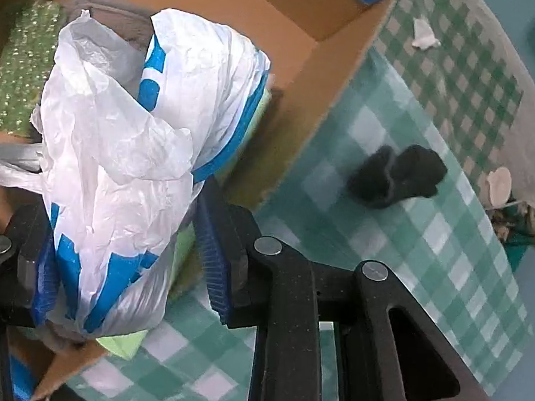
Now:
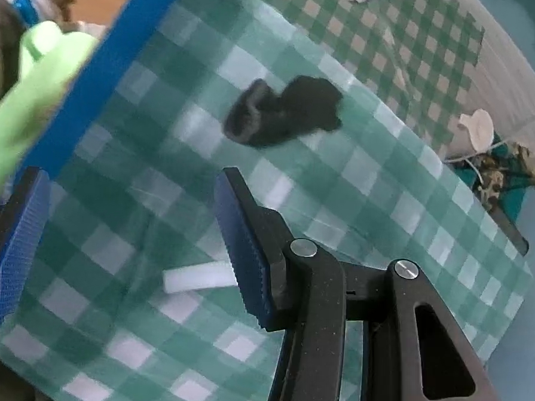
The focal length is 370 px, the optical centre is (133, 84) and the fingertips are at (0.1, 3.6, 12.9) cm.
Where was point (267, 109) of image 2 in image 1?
[396, 178]
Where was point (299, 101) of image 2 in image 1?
[418, 172]
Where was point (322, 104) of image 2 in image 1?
[432, 176]
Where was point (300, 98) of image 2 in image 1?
[419, 170]
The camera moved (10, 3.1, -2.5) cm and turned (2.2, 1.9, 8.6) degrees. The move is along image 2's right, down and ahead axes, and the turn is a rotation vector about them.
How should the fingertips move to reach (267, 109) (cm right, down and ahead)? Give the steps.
In image 1: (396, 178)
Lens distortion: too large to triangulate
Depth ≈ 23.9 cm
Right of the camera ≈ 9.1 cm
Down from the camera ≈ 1.7 cm
Offset = (right, down, depth) - fingertips = (9.1, 1.7, 23.9) - (0.1, 3.6, 12.9) = (9.0, -1.9, 11.0) cm
Between the fingers? no
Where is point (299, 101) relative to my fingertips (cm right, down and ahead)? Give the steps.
In image 1: (418, 172)
Lens distortion: too large to triangulate
Depth ≈ 24.9 cm
Right of the camera ≈ 12.1 cm
Down from the camera ≈ 1.3 cm
Offset = (right, down, depth) - fingertips = (12.1, 1.3, 24.9) - (0.1, 3.6, 12.9) = (12.0, -2.3, 12.0) cm
Between the fingers? no
